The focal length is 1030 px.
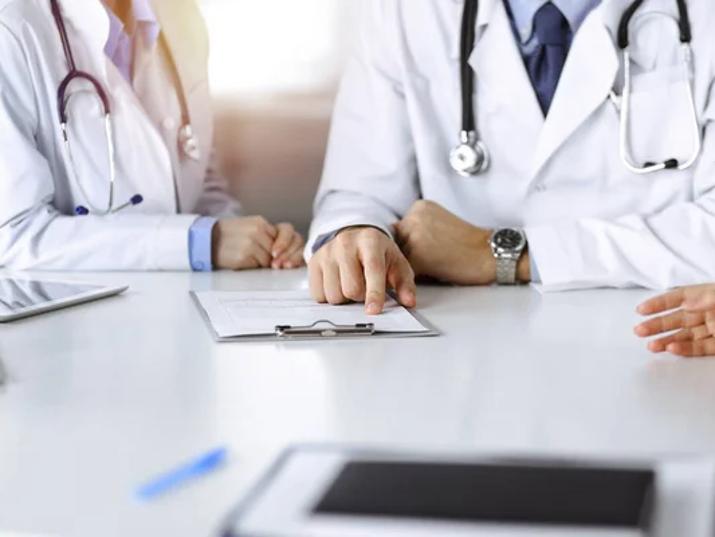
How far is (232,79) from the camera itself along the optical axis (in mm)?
2244

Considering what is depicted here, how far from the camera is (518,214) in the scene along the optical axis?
1719 millimetres

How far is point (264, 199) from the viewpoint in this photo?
2.25 meters

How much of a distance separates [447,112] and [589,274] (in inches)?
17.7

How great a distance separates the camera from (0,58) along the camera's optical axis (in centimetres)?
163

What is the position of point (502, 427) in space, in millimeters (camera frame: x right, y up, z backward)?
(114, -125, -809)

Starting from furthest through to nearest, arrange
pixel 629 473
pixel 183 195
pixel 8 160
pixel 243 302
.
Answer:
pixel 183 195, pixel 8 160, pixel 243 302, pixel 629 473

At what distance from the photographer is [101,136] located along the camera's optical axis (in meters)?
1.75

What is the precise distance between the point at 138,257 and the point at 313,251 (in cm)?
29

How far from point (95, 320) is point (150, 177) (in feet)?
2.05

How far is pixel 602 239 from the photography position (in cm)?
149

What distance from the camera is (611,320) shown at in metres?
1.23

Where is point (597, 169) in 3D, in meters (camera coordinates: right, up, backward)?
(0.39, 0.16, -1.67)

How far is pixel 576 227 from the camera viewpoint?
1527 mm

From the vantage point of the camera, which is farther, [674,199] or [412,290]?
[674,199]

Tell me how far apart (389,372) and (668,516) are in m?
0.44

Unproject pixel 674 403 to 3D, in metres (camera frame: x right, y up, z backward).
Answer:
(0.27, -0.11, -0.87)

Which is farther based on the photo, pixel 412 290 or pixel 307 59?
pixel 307 59

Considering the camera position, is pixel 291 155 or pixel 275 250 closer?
pixel 275 250

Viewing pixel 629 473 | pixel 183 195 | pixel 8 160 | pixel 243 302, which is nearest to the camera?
pixel 629 473

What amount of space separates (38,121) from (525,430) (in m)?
1.17

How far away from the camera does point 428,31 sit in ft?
5.80

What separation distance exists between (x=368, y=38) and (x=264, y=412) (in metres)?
1.12
